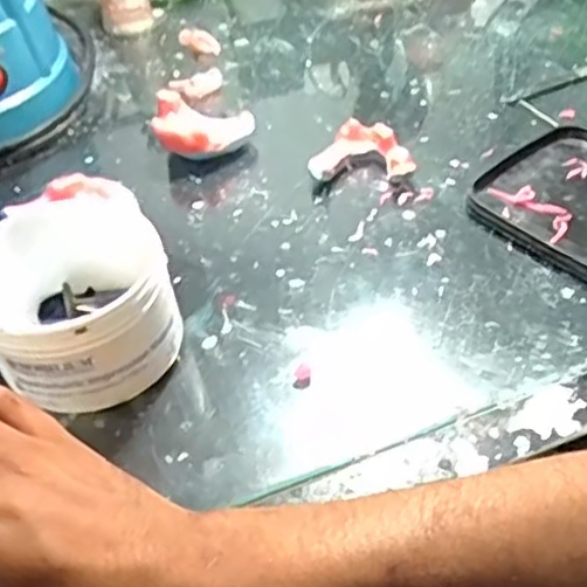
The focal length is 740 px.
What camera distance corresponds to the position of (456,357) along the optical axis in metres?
0.373

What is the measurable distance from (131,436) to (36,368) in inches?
2.04

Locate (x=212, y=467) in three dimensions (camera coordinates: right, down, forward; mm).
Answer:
(-37, 81, 342)

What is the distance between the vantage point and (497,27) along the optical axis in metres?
0.738

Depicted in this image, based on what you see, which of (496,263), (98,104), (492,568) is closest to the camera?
(492,568)

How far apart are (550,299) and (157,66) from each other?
39.9 cm

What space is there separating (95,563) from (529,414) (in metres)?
0.204

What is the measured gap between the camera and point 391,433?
0.345 m

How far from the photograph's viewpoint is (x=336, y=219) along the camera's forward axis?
46.7 cm

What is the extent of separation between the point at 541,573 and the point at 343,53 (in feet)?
1.623

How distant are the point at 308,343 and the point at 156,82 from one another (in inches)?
13.07

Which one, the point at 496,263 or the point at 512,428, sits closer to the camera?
the point at 512,428

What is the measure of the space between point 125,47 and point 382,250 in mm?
364

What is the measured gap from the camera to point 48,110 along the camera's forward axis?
1.941ft

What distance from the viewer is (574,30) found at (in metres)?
0.626

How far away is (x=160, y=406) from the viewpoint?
371 mm

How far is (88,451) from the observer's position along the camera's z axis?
31.0 centimetres

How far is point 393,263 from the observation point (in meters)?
0.431

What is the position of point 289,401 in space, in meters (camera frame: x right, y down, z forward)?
(-0.002, 0.054, 0.366)

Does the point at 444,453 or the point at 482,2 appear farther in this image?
the point at 482,2

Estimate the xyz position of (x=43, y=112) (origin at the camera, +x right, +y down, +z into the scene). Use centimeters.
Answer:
(-18.1, -13.0, 59.1)

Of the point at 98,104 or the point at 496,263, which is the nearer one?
the point at 496,263

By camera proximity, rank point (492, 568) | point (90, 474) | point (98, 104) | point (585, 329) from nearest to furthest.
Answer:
point (492, 568) < point (90, 474) < point (585, 329) < point (98, 104)
